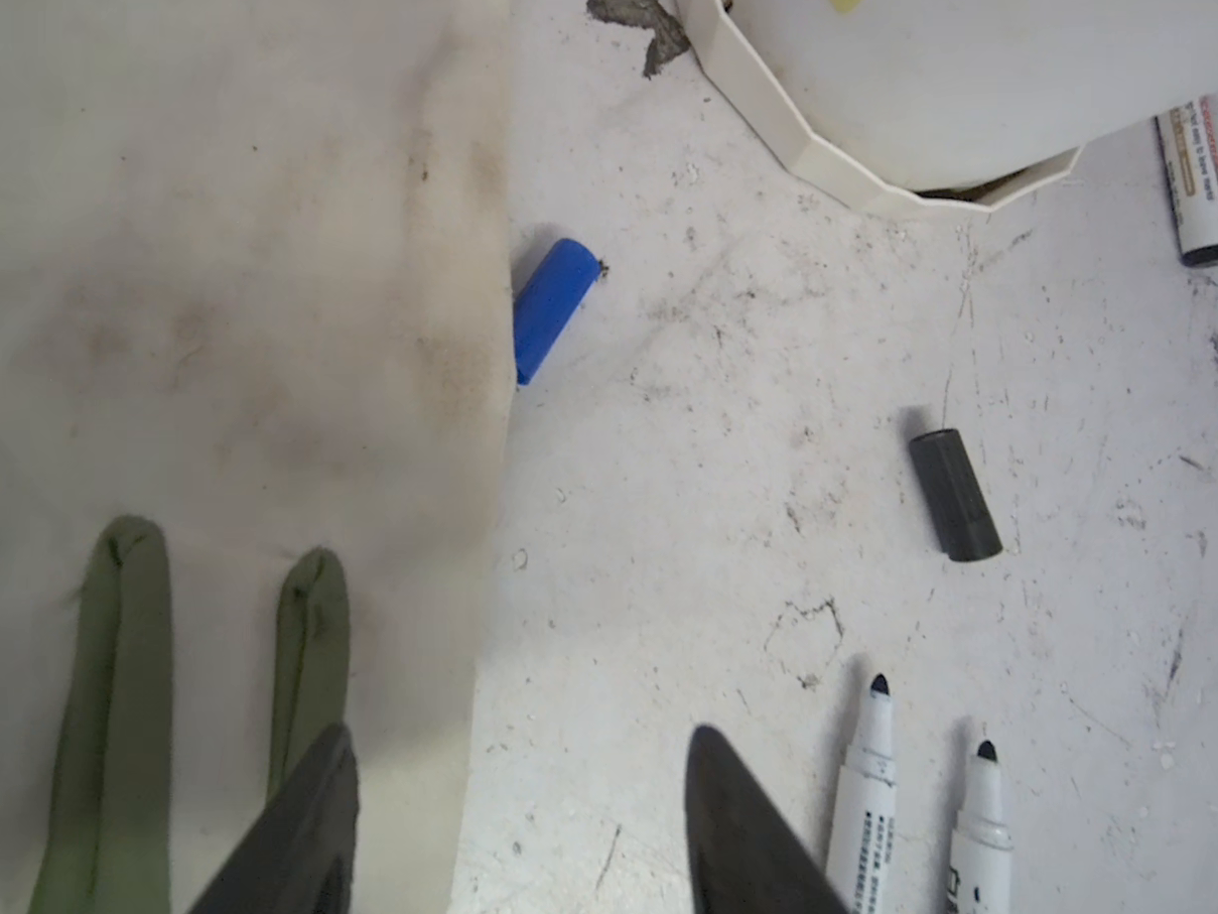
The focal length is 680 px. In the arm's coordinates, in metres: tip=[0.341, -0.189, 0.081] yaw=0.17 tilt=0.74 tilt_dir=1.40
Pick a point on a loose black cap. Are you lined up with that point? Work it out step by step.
Loose black cap: at (955, 494)
Going straight down, the gripper lands at: (450, 698)
Offset right in the image ≈ 0.145 m
Offset up in the image ≈ 0.041 m
Image right, in the arm's axes = (cos(yaw), sin(yaw)) = (cos(0.17), sin(0.17)) = (0.986, 0.169)
Image up, in the arm's axes = (-sin(yaw), cos(yaw)) = (-0.169, 0.986)
Move = offset right * image right + offset up * image up = 0.145 * (0.986, 0.169) + 0.041 * (-0.169, 0.986) = (0.136, 0.065) m
New position = tip + move = (0.341, -0.189) + (0.136, 0.065) = (0.477, -0.124) m
Distance to move = sqrt(0.136^2 + 0.065^2) = 0.151 m
Lined up (within 0.02 m)? 0.151 >= 0.02, so no
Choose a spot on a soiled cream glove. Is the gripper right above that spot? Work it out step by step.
Soiled cream glove: at (154, 205)
Going straight down, the gripper lands at: (450, 698)
Offset right in the image ≈ -0.064 m
Offset up in the image ≈ 0.093 m
Image right, in the arm's axes = (cos(yaw), sin(yaw)) = (cos(0.17), sin(0.17)) = (0.986, 0.169)
Image up, in the arm's axes = (-sin(yaw), cos(yaw)) = (-0.169, 0.986)
Move = offset right * image right + offset up * image up = -0.064 * (0.986, 0.169) + 0.093 * (-0.169, 0.986) = (-0.079, 0.081) m
New position = tip + move = (0.341, -0.189) + (-0.079, 0.081) = (0.262, -0.108) m
Distance to move = sqrt((-0.079)^2 + 0.081^2) = 0.113 m
Lined up (within 0.02 m)? 0.113 >= 0.02, so no
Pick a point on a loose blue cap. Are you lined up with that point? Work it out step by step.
Loose blue cap: at (552, 310)
Going straight down, the gripper lands at: (450, 698)
Offset right in the image ≈ 0.023 m
Offset up in the image ≈ 0.080 m
Image right, in the arm's axes = (cos(yaw), sin(yaw)) = (cos(0.17), sin(0.17)) = (0.986, 0.169)
Image up, in the arm's axes = (-sin(yaw), cos(yaw)) = (-0.169, 0.986)
Move = offset right * image right + offset up * image up = 0.023 * (0.986, 0.169) + 0.080 * (-0.169, 0.986) = (0.009, 0.083) m
New position = tip + move = (0.341, -0.189) + (0.009, 0.083) = (0.350, -0.106) m
Distance to move = sqrt(0.009^2 + 0.083^2) = 0.083 m
Lined up (within 0.02 m)? 0.083 >= 0.02, so no
